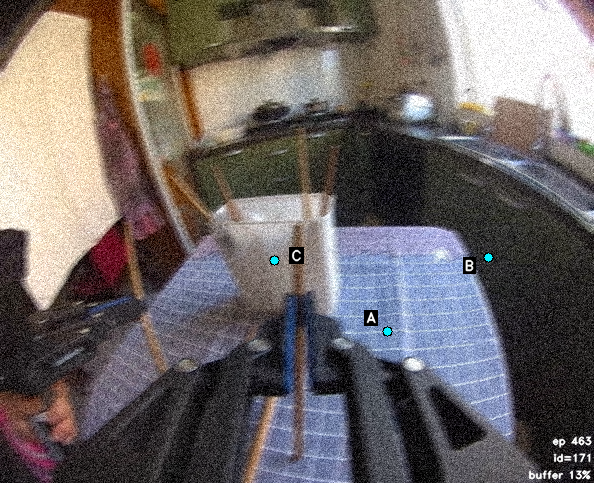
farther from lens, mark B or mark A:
mark B
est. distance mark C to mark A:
17.2 cm
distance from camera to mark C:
26.2 cm
